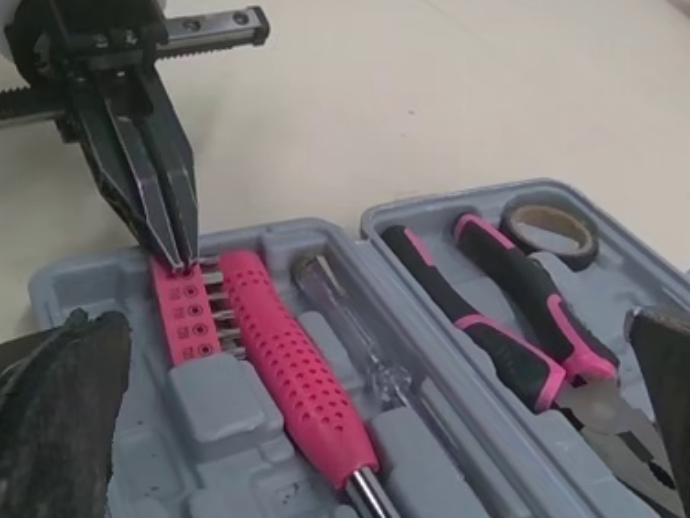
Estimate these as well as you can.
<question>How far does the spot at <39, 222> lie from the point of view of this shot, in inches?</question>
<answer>About 11.5 inches.</answer>
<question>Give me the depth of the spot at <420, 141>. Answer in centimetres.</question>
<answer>The depth is 40.2 centimetres.</answer>
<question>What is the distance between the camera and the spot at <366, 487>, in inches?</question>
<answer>Around 8.0 inches.</answer>
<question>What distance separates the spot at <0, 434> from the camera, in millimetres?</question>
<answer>Approximately 62 millimetres.</answer>
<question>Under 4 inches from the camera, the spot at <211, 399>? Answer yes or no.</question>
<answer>no</answer>
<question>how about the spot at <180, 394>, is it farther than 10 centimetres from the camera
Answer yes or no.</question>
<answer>yes</answer>
